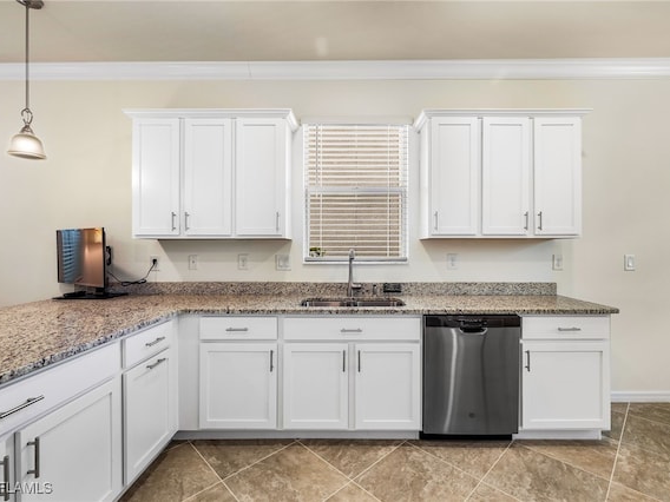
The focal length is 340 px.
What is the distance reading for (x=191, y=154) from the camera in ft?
8.17

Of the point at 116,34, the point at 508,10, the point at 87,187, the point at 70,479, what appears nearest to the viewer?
the point at 70,479

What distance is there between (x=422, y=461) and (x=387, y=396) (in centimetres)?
40

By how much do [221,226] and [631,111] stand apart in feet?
11.2

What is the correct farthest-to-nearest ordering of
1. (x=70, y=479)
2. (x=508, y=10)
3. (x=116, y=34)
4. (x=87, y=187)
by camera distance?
(x=87, y=187), (x=116, y=34), (x=508, y=10), (x=70, y=479)

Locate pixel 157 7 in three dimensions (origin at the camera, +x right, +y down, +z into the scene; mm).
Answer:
(-1105, -1524, 2160)

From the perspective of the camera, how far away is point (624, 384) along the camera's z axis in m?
2.69

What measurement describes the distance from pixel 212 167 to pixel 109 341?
4.51 ft

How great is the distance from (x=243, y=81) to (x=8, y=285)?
8.43 ft

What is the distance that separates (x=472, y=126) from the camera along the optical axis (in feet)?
7.92

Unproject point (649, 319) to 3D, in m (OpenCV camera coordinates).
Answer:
(2.59, 0.57, 2.67)

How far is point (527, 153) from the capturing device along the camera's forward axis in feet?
7.86

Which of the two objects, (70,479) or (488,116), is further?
(488,116)

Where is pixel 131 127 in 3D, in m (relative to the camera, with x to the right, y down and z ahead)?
(-1.69, -1.03, 2.90)

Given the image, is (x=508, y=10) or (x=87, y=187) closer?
(x=508, y=10)

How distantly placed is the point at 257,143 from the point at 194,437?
6.78ft

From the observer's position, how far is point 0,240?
2.89 meters

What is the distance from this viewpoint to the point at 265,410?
2.17 metres

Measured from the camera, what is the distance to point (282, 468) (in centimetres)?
196

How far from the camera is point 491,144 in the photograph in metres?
2.41

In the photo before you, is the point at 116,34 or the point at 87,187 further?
the point at 87,187

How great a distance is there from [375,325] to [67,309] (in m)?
1.94

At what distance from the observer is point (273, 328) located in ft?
7.13
